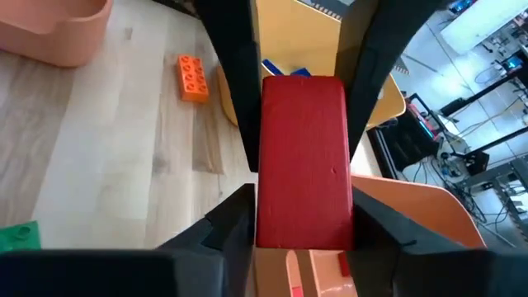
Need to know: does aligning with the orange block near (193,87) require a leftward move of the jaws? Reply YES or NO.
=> YES
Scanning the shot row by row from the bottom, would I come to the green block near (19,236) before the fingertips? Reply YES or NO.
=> YES
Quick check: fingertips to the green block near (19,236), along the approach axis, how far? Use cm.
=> around 5.9 cm
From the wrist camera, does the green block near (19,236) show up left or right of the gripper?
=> left
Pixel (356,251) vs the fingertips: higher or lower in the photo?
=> lower
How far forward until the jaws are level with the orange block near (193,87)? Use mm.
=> around 254 mm
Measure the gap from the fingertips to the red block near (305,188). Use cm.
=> around 2.6 cm
